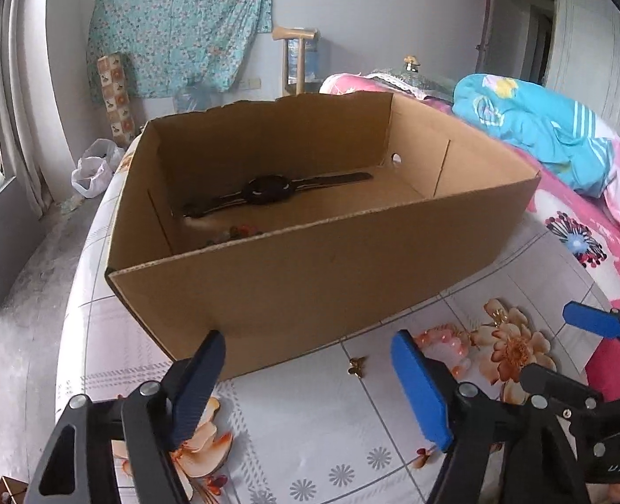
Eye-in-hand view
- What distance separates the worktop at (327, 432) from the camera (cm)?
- 13.9 cm
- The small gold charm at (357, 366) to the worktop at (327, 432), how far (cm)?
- 5.1 cm
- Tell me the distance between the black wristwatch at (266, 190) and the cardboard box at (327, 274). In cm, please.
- 19.5 cm
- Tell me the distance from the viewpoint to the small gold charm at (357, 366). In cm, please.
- 17.3 cm
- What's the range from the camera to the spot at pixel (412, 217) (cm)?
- 11.5 cm
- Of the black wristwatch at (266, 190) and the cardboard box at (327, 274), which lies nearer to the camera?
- the cardboard box
